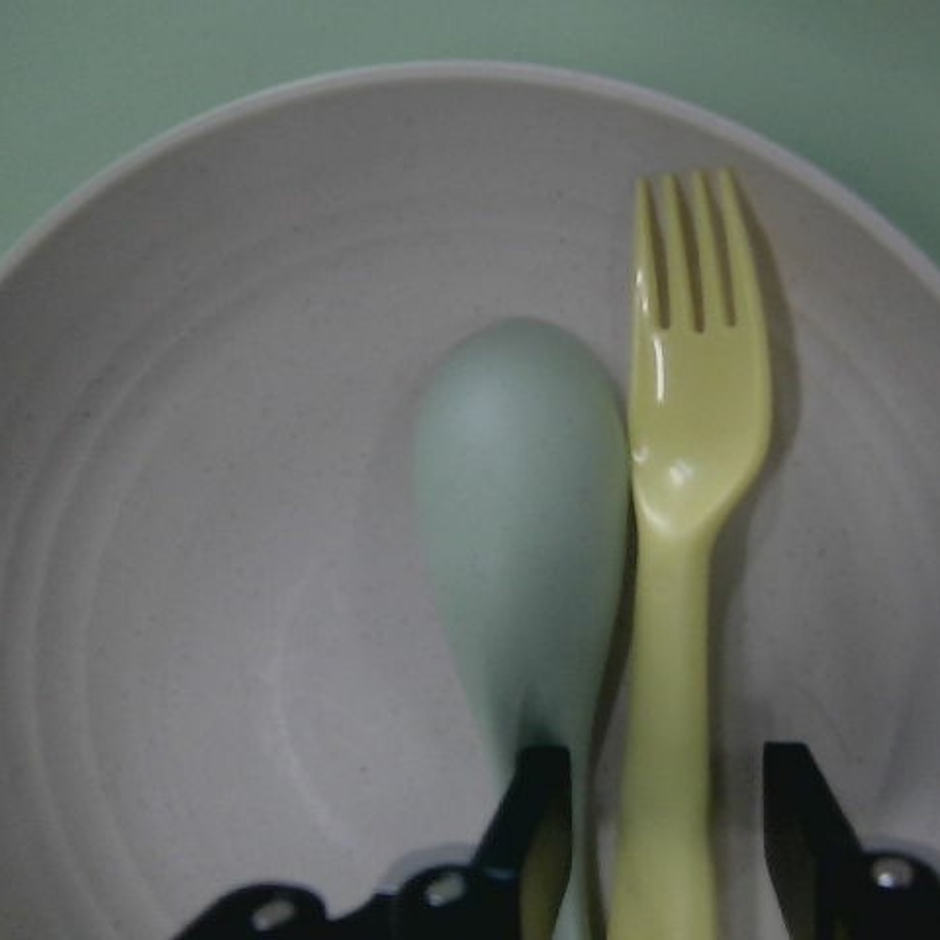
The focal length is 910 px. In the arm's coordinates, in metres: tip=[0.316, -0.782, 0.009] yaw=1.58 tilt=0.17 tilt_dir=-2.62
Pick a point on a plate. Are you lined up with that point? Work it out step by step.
Plate: at (200, 586)
Spot straight below the gripper: (663, 800)
Error right in the picture ≈ -0.082 m
Error up in the picture ≈ 0.039 m
Picture right, in the arm's axes = (cos(yaw), sin(yaw)) = (cos(1.58), sin(1.58)) = (-0.009, 1.000)
Picture up, in the arm's axes = (-sin(yaw), cos(yaw)) = (-1.000, -0.009)
Move = error right * picture right + error up * picture up = -0.082 * (-0.009, 1.000) + 0.039 * (-1.000, -0.009) = (-0.038, -0.082) m
Target = tip + move = (0.316, -0.782) + (-0.038, -0.082) = (0.278, -0.864) m
Distance to move = sqrt((-0.038)^2 + (-0.082)^2) = 0.090 m
Lined up (within 0.02 m)? 0.090 >= 0.02, so no
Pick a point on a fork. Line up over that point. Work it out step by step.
Fork: at (696, 422)
Spot straight below the gripper: (663, 800)
Error right in the picture ≈ 0.007 m
Error up in the picture ≈ 0.065 m
Picture right, in the arm's axes = (cos(yaw), sin(yaw)) = (cos(1.58), sin(1.58)) = (-0.009, 1.000)
Picture up, in the arm's axes = (-sin(yaw), cos(yaw)) = (-1.000, -0.009)
Move = error right * picture right + error up * picture up = 0.007 * (-0.009, 1.000) + 0.065 * (-1.000, -0.009) = (-0.065, 0.006) m
Target = tip + move = (0.316, -0.782) + (-0.065, 0.006) = (0.251, -0.776) m
Distance to move = sqrt((-0.065)^2 + 0.006^2) = 0.065 m
Lined up to begin with (within 0.02 m)? 0.065 >= 0.02, so no
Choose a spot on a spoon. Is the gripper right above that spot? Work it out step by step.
Spoon: at (517, 490)
Spot straight below the gripper: (663, 800)
Error right in the picture ≈ -0.022 m
Error up in the picture ≈ 0.055 m
Picture right, in the arm's axes = (cos(yaw), sin(yaw)) = (cos(1.58), sin(1.58)) = (-0.009, 1.000)
Picture up, in the arm's axes = (-sin(yaw), cos(yaw)) = (-1.000, -0.009)
Move = error right * picture right + error up * picture up = -0.022 * (-0.009, 1.000) + 0.055 * (-1.000, -0.009) = (-0.055, -0.022) m
Target = tip + move = (0.316, -0.782) + (-0.055, -0.022) = (0.261, -0.804) m
Distance to move = sqrt((-0.055)^2 + (-0.022)^2) = 0.059 m
Lined up (within 0.02 m)? 0.059 >= 0.02, so no
